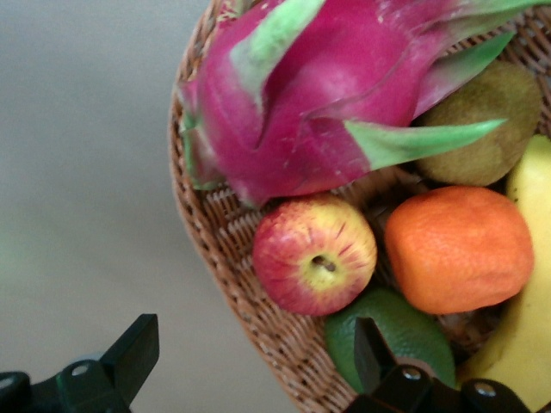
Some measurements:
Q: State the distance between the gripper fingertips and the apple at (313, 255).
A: 4.9 centimeters.
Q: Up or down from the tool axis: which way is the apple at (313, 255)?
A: Up.
